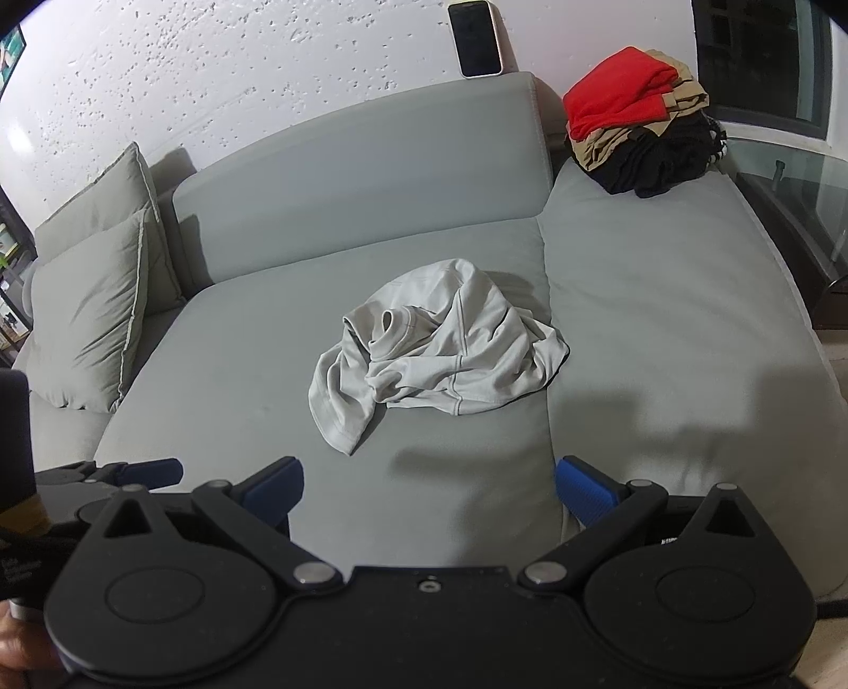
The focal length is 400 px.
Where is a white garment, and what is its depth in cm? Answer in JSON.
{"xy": [437, 338], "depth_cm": 38.0}
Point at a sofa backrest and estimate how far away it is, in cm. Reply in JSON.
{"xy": [455, 154], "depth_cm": 56.8}
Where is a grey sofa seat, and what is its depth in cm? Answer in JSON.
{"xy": [434, 486], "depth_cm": 32.4}
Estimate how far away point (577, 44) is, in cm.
47.1
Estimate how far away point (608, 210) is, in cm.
44.3
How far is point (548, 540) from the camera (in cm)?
26.6
